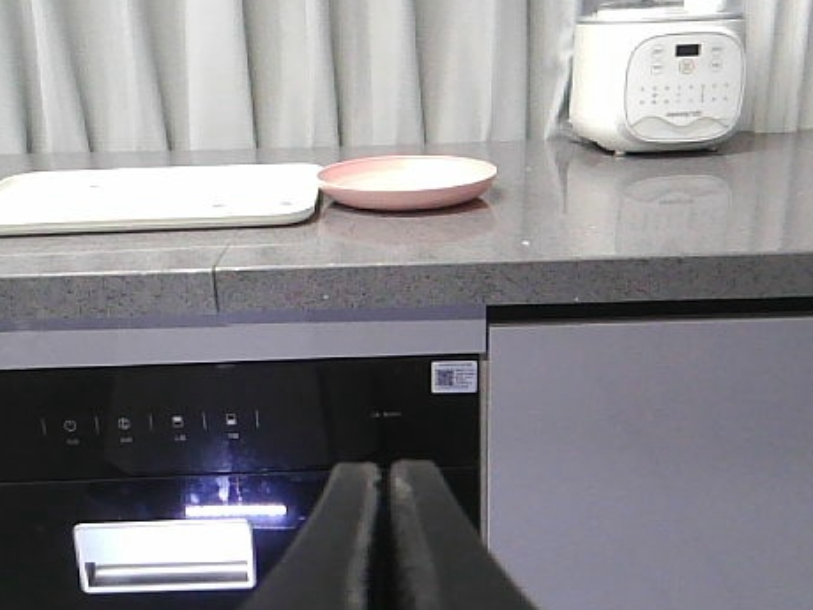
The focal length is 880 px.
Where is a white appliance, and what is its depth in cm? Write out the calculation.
Location: (660, 27)
Edges: (575, 32), (743, 32)
Apparent span = 743 - 575 = 168 px
Actual span ≈ 21.0 cm
Distance = focal length * actual span / apparent span = 880 * 21.0 / 168 = 110.0 cm
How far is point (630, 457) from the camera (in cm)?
79.5
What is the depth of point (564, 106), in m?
1.319
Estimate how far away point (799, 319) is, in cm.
74.7
